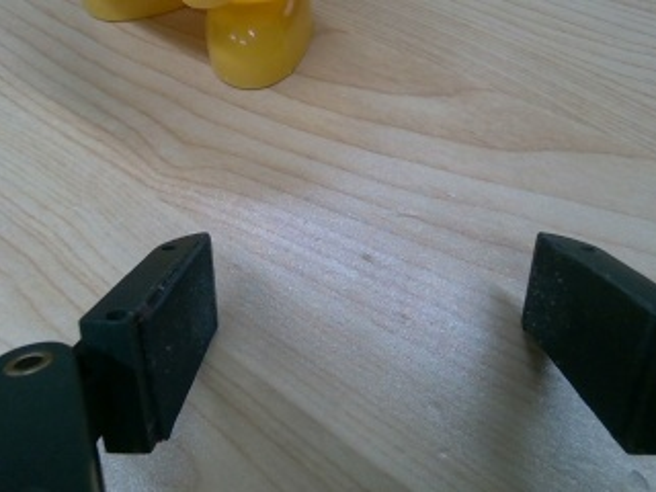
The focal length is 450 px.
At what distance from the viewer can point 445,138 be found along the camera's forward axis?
0.421ft

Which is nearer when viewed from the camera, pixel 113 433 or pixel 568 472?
pixel 113 433

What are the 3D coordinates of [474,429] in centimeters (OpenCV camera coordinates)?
(3.1, 3.8, 9.2)

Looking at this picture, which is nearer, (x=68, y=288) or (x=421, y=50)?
(x=68, y=288)

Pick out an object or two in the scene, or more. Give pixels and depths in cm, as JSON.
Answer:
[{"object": "bowl", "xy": [253, 39], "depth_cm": 12.9}]

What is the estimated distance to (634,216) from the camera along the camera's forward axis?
0.378 feet

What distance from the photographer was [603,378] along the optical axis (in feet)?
0.219

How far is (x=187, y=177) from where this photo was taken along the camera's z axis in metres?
0.123

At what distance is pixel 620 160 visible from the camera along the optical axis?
0.124 metres

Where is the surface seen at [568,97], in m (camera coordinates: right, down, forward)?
(0.074, -0.046, 0.135)

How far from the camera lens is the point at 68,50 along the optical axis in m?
0.149

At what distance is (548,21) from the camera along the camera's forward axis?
15.2 centimetres

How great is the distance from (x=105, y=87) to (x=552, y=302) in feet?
0.459

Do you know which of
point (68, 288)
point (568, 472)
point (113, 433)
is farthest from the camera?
point (68, 288)

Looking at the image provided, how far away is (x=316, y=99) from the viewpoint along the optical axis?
0.136 metres

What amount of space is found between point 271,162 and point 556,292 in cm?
7.9

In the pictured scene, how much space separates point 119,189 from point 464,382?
0.101m

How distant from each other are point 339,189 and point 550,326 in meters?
0.062
